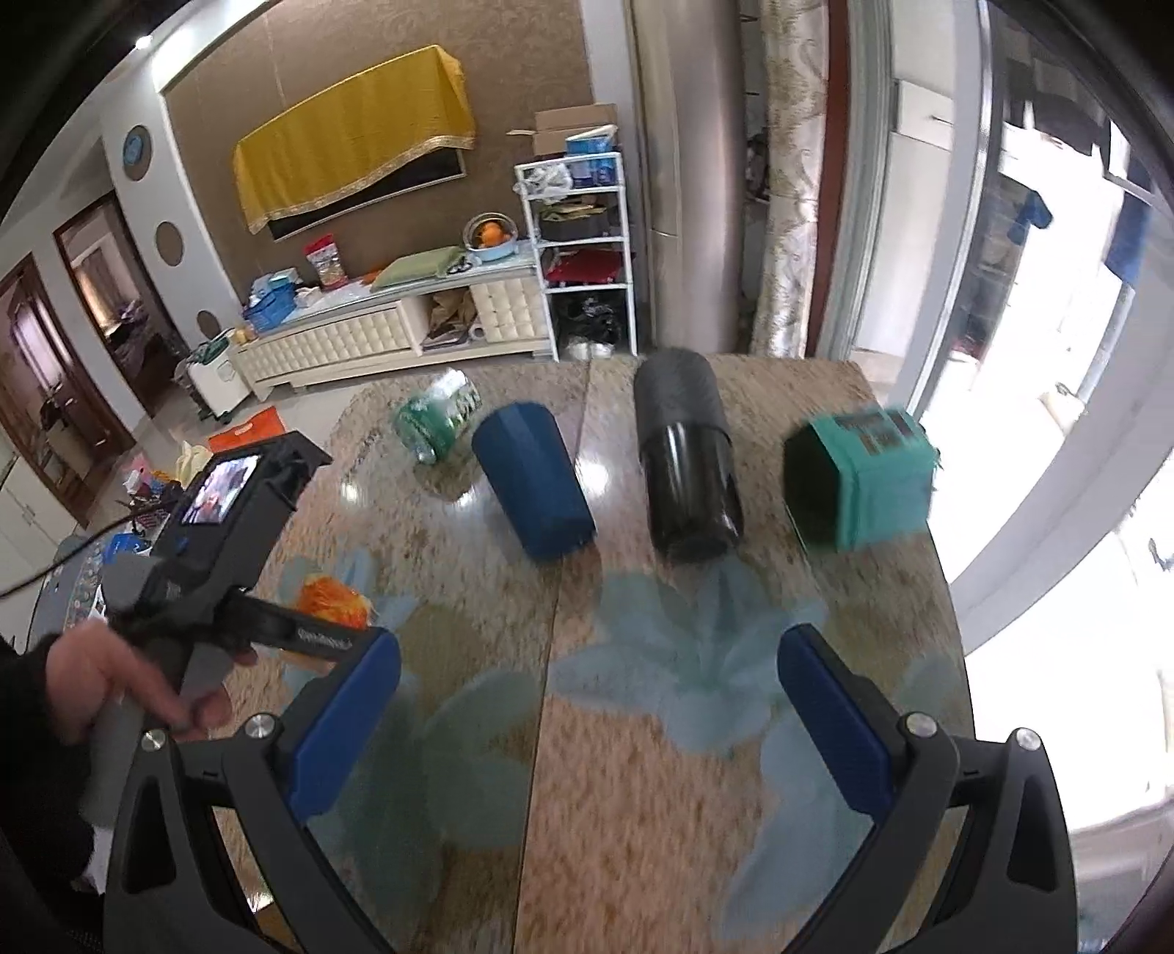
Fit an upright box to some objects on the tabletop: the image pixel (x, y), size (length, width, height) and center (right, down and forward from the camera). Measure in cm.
1. green plastic container: [855, 480]; [9.5, 8.6, 9.7]; [19.7, 1.1, 28.6] cm
2. black cylindrical bottle: [695, 512]; [16.8, 6.5, 7.7]; [7.4, -1.3, 34.2] cm
3. dark blue cup: [522, 452]; [10.7, 6.4, 7.3]; [-3.8, 0.9, 34.4] cm

